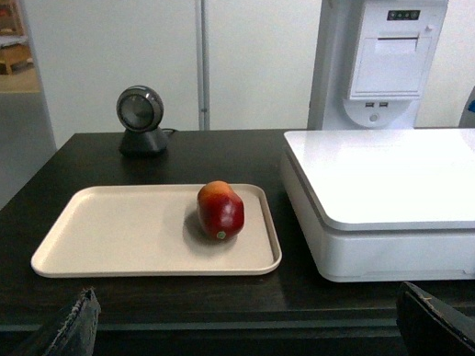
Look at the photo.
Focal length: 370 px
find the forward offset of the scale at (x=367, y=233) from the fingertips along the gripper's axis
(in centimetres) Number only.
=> 23.6
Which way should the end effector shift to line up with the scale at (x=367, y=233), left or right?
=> right
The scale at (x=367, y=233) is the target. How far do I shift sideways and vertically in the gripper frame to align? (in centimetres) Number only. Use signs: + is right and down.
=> 14.8, 13.4
